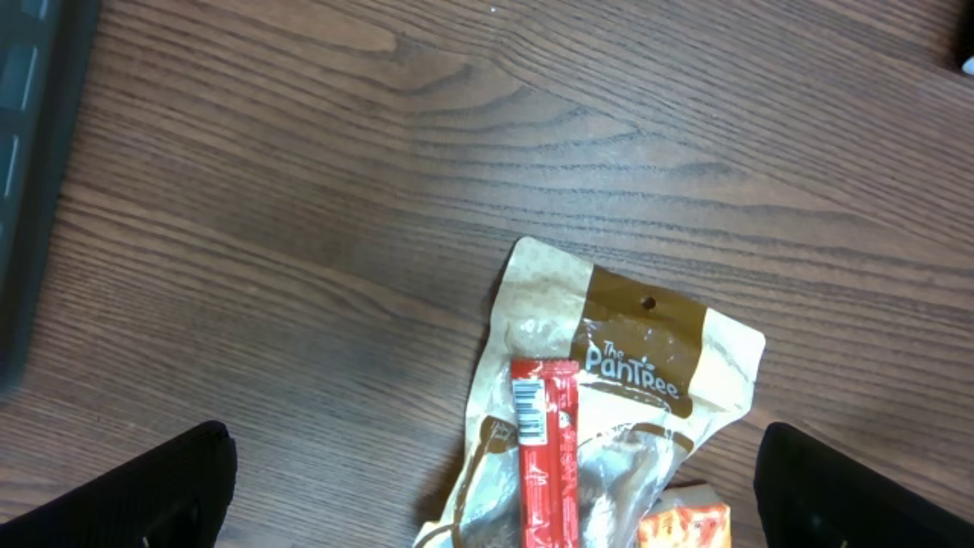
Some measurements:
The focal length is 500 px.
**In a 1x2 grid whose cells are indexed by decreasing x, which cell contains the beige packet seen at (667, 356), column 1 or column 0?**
column 0

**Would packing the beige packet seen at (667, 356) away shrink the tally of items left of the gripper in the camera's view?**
no

